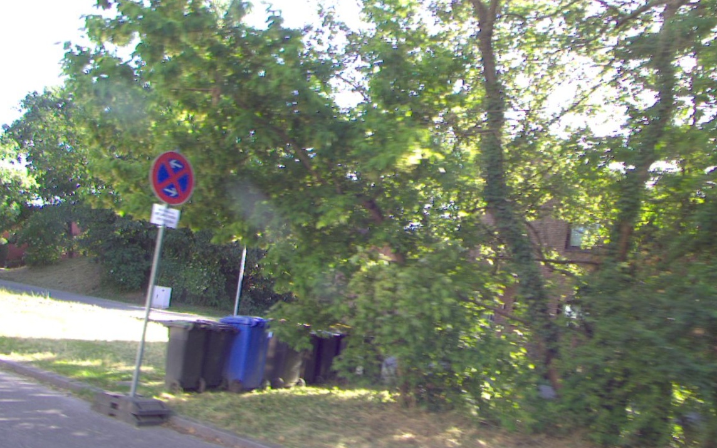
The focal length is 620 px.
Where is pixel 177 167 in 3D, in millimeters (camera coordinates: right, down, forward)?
(-2059, -602, 7334)

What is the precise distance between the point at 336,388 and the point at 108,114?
546 centimetres

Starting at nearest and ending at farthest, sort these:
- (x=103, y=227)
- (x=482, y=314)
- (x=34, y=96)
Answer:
(x=482, y=314), (x=103, y=227), (x=34, y=96)

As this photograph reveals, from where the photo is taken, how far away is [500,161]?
802cm

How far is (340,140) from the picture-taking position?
7.68m

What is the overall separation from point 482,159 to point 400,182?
172 centimetres

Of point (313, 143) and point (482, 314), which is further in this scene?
point (482, 314)

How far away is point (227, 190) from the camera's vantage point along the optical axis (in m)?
8.75

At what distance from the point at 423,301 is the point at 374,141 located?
188 centimetres

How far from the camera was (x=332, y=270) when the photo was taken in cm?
756

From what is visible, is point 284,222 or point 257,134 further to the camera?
point 284,222

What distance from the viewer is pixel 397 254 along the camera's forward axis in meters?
8.66

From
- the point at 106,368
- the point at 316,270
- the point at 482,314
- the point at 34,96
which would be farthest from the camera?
the point at 34,96

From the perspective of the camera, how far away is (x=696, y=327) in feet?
17.4

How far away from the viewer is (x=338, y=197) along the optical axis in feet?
27.9

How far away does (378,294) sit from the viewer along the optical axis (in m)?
7.21

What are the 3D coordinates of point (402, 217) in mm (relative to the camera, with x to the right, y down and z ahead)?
(644, -80, 9057)

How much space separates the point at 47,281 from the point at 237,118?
100 feet

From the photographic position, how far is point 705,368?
504 cm

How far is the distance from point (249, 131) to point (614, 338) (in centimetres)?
439

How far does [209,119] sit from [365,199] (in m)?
2.24

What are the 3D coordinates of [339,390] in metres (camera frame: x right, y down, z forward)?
(-0.31, 2.60, 9.86)
